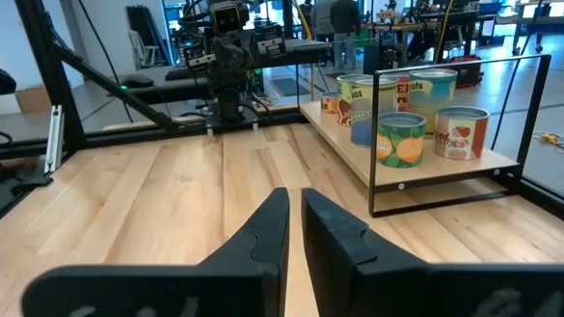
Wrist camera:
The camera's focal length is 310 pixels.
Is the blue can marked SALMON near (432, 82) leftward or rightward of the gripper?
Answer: right
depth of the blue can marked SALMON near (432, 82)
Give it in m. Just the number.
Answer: 0.46
